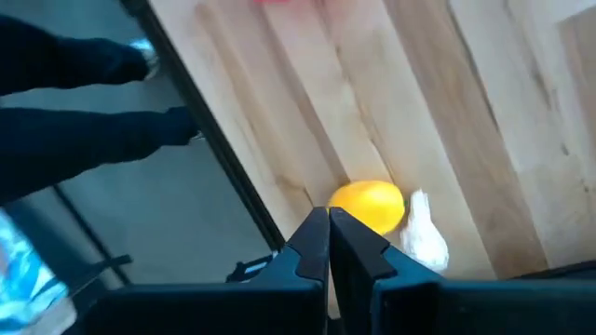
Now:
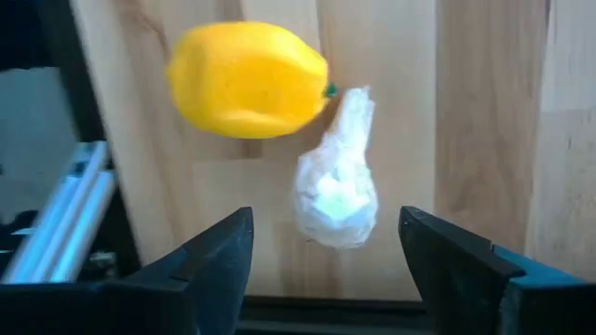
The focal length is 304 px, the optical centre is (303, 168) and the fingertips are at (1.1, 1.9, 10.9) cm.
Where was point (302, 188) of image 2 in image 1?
[408, 251]
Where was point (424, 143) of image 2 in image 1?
[459, 203]
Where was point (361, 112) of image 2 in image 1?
[422, 201]
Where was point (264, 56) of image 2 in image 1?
[375, 206]
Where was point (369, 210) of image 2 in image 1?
[442, 250]
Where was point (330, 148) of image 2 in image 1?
[413, 226]
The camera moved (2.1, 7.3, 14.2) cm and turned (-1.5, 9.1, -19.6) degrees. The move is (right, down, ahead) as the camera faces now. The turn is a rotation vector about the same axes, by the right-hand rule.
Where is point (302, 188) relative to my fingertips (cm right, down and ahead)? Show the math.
In image 1: (408, 251)
Lens distortion: small
With the camera's turn undone = (408, 251) rotated by (1.5, -9.1, 19.6) degrees = (326, 261)
Parallax in y = 261 - 188 = 73 px
Pixels from centre = 261 - 168 = 93 px
Depth = (focal length × move down - pixels from centre × move ahead) / parallax = (304 × 7.3 - 93 × 14.2) / 73 = (2219.2 - 1320.6) / 73 = 898.6 / 73 = 12.3 cm
Right of the camera = (x - centre x) × depth / focal length = (302 - 303) × 12.3 / 304 = 0.0 cm
Down from the camera = (y - centre y) × depth / focal length = (188 - 168) × 12.3 / 304 = 0.8 cm
Offset = (right, down, depth) - fingertips = (0.0, 0.8, 12.3) - (1.1, 1.9, 10.9) = (-1.1, -1.1, 1.4) cm
Would closing now pinch that exact spot? no
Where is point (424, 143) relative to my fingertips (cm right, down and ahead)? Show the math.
In image 1: (459, 203)
Lens distortion: small
With the camera's turn undone = (459, 203) rotated by (1.5, -9.1, 19.6) degrees = (385, 232)
Parallax in y = 232 - 143 = 89 px
Pixels from centre = 232 - 168 = 64 px
Depth = (focal length × move down - pixels from centre × move ahead) / parallax = (304 × 7.3 - 64 × 14.2) / 89 = (2219.2 - 908.8) / 89 = 1310.4 / 89 = 14.7 cm
Right of the camera = (x - centre x) × depth / focal length = (424 - 303) × 14.7 / 304 = 5.9 cm
Down from the camera = (y - centre y) × depth / focal length = (143 - 168) × 14.7 / 304 = -1.2 cm
Offset = (right, down, depth) - fingertips = (5.9, -1.2, 14.7) - (1.1, 1.9, 10.9) = (4.8, -3.1, 3.8) cm
Would closing now pinch that exact spot? no
